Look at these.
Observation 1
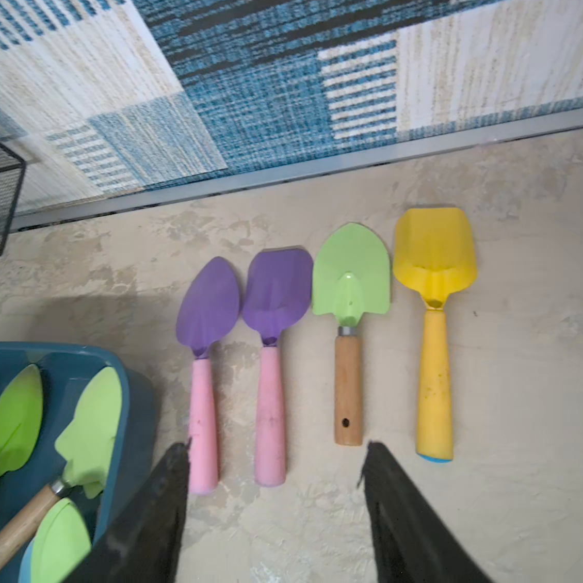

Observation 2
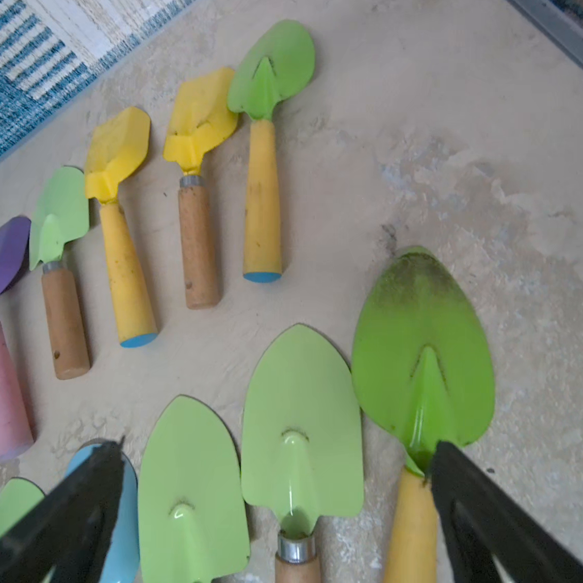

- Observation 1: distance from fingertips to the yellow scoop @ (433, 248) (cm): 25.4
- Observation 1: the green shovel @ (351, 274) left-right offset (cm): right 6.6
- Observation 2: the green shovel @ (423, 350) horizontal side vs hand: right
